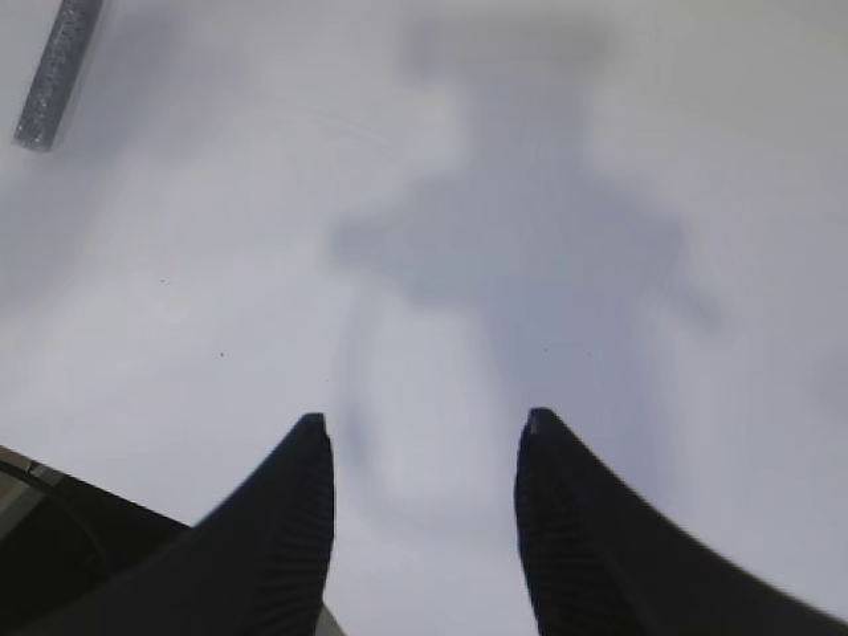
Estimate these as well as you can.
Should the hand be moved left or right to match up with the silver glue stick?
Left

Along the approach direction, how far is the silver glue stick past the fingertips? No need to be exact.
10 inches

